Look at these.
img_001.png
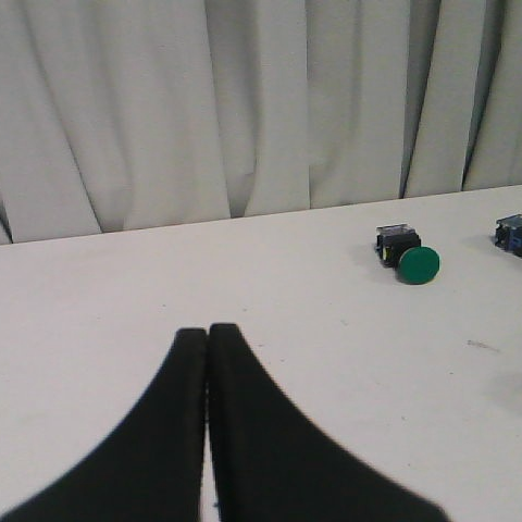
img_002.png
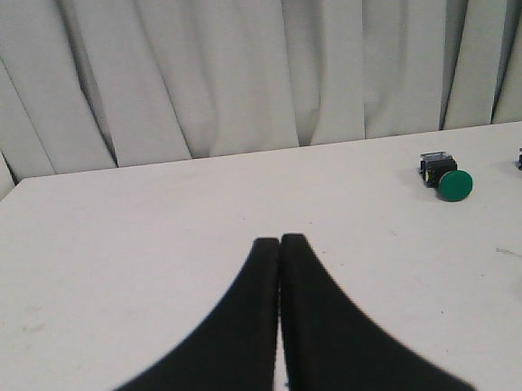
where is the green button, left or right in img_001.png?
Right.
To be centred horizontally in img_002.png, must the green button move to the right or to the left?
Left.
